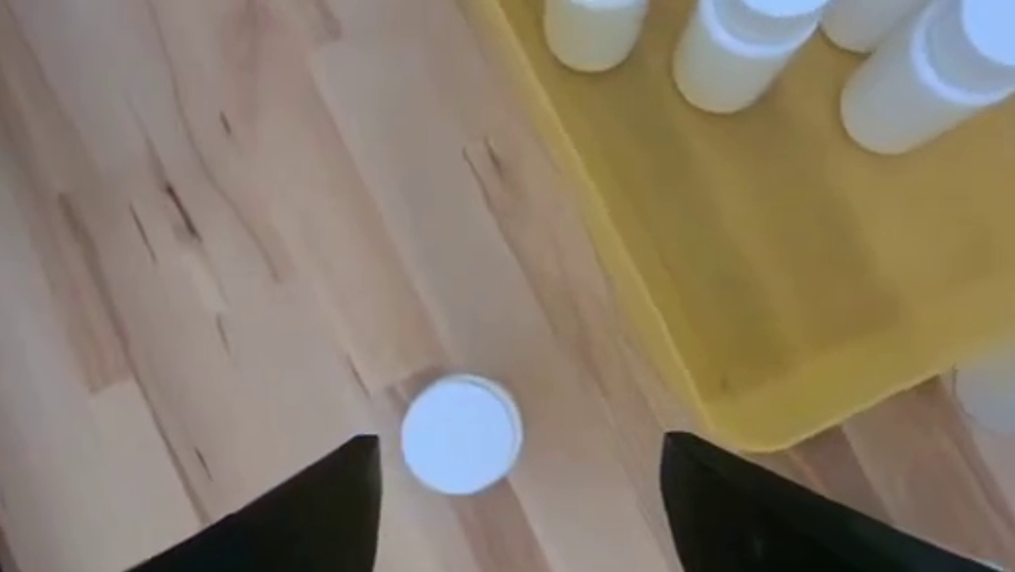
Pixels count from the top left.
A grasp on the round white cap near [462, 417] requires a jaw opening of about 4 centimeters.
